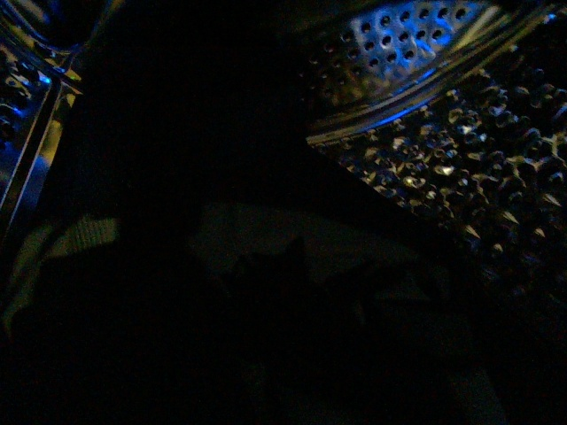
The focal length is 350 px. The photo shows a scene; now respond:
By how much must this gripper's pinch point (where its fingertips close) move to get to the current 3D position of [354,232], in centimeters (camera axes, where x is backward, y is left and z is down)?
(-13.1, -3.7, -0.9)

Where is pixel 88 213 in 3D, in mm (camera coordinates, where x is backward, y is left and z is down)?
(-209, 116, -2)

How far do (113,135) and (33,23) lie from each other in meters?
0.11

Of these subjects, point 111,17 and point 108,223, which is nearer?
point 108,223

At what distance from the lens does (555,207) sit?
269 millimetres

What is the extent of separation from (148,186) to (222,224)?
0.177 feet

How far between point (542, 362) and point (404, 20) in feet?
1.15

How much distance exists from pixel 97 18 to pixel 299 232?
218mm

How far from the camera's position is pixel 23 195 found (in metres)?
0.23

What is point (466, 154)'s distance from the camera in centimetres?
33.6

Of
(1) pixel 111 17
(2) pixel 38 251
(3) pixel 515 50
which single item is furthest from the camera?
(3) pixel 515 50

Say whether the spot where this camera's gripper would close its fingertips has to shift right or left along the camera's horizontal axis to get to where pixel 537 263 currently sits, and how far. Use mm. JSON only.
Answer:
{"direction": "right", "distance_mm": 184}

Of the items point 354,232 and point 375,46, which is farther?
point 375,46

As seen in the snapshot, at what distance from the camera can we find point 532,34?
321 millimetres

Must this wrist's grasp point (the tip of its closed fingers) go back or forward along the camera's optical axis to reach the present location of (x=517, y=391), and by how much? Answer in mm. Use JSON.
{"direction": "back", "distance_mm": 24}

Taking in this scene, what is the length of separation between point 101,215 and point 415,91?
33.6 cm

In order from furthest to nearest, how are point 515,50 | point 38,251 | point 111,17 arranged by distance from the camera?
point 515,50, point 111,17, point 38,251

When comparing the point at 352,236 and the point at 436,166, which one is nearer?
the point at 352,236

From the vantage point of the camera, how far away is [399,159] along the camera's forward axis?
37.8 cm

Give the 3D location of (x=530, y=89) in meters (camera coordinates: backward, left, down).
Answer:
(-0.311, -0.219, -0.113)

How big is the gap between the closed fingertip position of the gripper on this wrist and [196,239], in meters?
0.13

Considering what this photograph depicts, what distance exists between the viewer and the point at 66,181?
9.11 inches

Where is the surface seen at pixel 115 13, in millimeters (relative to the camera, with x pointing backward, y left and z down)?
(-256, 123, -149)

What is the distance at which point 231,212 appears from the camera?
22.7 cm

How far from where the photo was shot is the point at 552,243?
0.27 metres

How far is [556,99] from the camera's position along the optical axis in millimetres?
293

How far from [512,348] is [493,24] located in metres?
0.36
